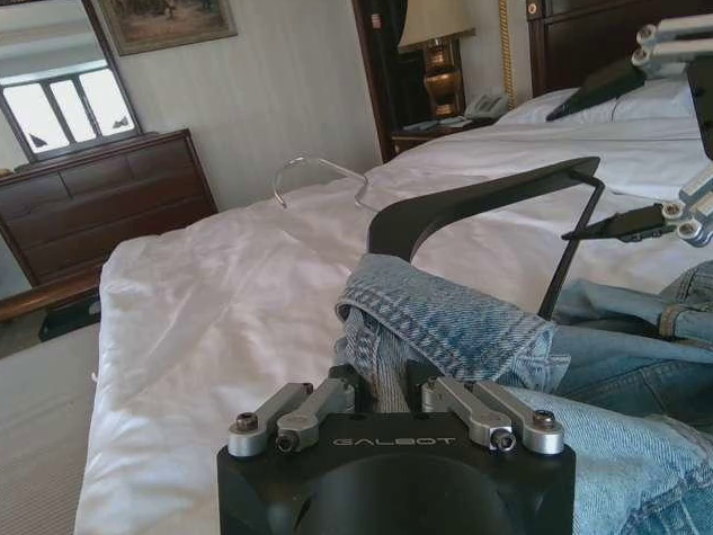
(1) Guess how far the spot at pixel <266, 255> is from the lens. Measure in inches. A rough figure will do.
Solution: Maybe 40 in.
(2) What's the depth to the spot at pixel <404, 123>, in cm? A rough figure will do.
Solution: Looks like 371 cm.
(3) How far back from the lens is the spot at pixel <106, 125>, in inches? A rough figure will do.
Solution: Maybe 113 in.
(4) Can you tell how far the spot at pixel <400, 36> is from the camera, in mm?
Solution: Its depth is about 3370 mm.
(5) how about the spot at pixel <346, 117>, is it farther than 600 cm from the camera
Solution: No.
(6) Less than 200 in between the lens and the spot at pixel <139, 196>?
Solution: Yes.
